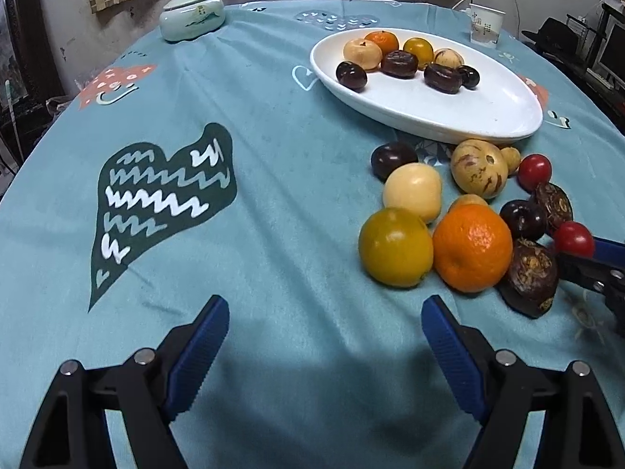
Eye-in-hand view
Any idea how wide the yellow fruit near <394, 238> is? 4 centimetres
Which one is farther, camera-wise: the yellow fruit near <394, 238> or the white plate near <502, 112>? the white plate
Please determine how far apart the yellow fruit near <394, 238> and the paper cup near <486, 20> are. 51 centimetres
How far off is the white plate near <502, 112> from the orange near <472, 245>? 22 centimetres
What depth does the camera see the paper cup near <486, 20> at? 37 centimetres
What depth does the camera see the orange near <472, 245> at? 13 centimetres
